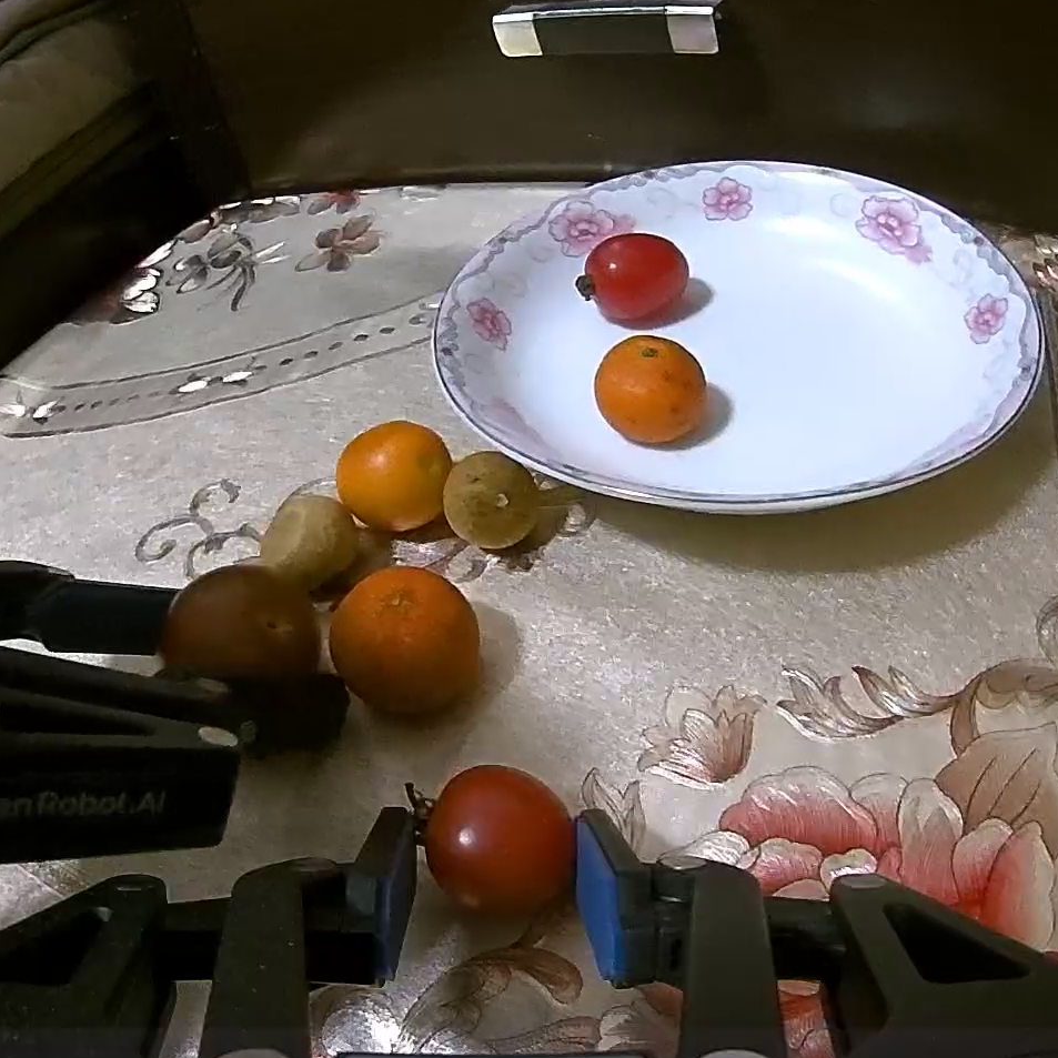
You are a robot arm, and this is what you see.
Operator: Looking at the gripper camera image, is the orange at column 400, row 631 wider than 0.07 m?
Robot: no
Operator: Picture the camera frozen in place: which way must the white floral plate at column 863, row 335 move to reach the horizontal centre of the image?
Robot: left
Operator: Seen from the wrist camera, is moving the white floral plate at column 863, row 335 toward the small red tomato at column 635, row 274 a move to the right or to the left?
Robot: left
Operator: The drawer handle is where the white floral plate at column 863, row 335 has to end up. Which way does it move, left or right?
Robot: left
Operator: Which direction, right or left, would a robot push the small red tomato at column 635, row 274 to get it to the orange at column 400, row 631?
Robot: left
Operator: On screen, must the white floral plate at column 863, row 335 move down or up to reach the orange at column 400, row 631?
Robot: down
